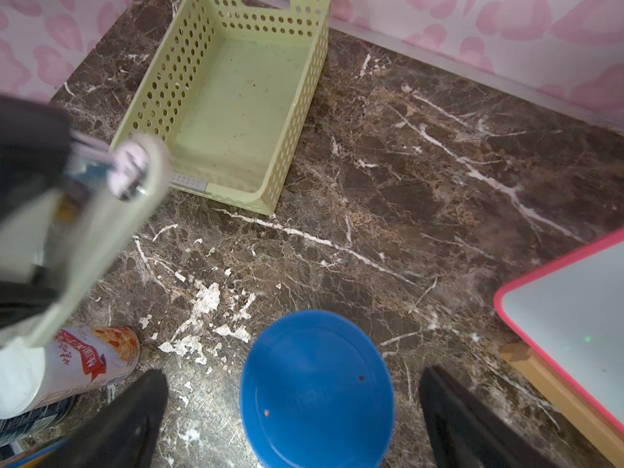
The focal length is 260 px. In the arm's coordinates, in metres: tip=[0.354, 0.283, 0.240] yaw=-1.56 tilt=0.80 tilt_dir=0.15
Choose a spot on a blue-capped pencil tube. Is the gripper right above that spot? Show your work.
Blue-capped pencil tube: at (318, 389)
Going straight down, the gripper lands at: (298, 374)
Offset right in the image ≈ 0.008 m
Offset up in the image ≈ -0.005 m
Image right, in the arm's axes = (cos(yaw), sin(yaw)) = (cos(-1.56), sin(-1.56)) = (0.011, -1.000)
Image up, in the arm's axes = (-sin(yaw), cos(yaw)) = (1.000, 0.011)
Move = offset right × image right + offset up × image up = 0.008 × (0.011, -1.000) + (-0.005) × (1.000, 0.011) = (-0.005, -0.008) m
Goal = tip + move = (0.354, 0.283) + (-0.005, -0.008) = (0.349, 0.275) m
Distance to move = √((-0.005)² + (-0.008)²) = 0.009 m
Lined up (within 0.02 m)? 0.009 < 0.02, so yes
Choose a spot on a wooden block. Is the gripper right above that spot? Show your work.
Wooden block: at (551, 389)
Going straight down, the gripper lands at: (298, 374)
Offset right in the image ≈ 0.195 m
Offset up in the image ≈ -0.025 m
Image right, in the arm's axes = (cos(yaw), sin(yaw)) = (cos(-1.56), sin(-1.56)) = (0.011, -1.000)
Image up, in the arm's axes = (-sin(yaw), cos(yaw)) = (1.000, 0.011)
Move = offset right × image right + offset up × image up = 0.195 × (0.011, -1.000) + (-0.025) × (1.000, 0.011) = (-0.023, -0.195) m
Goal = tip + move = (0.354, 0.283) + (-0.023, -0.195) = (0.331, 0.088) m
Distance to move = √((-0.023)² + (-0.195)²) = 0.196 m
Lined up (within 0.02 m)? 0.196 ≥ 0.02, so no
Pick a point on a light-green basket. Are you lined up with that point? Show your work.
Light-green basket: at (243, 114)
Going straight down, the gripper lands at: (298, 374)
Offset right in the image ≈ -0.108 m
Offset up in the image ≈ 0.314 m
Image right, in the arm's axes = (cos(yaw), sin(yaw)) = (cos(-1.56), sin(-1.56)) = (0.011, -1.000)
Image up, in the arm's axes = (-sin(yaw), cos(yaw)) = (1.000, 0.011)
Move = offset right × image right + offset up × image up = -0.108 × (0.011, -1.000) + 0.314 × (1.000, 0.011) = (0.313, 0.111) m
Goal = tip + move = (0.354, 0.283) + (0.313, 0.111) = (0.667, 0.394) m
Distance to move = √(0.313² + 0.111²) = 0.332 m
Lined up (within 0.02 m)? 0.332 ≥ 0.02, so no
